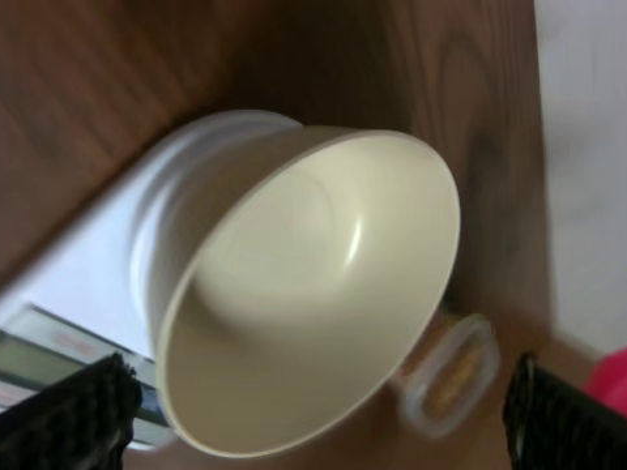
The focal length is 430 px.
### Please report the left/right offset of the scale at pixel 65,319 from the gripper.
Left: 12.3 centimeters.

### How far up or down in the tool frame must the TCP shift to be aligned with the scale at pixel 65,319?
Down: 5.2 centimeters.

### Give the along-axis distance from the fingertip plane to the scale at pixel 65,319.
Around 9.2 centimeters.

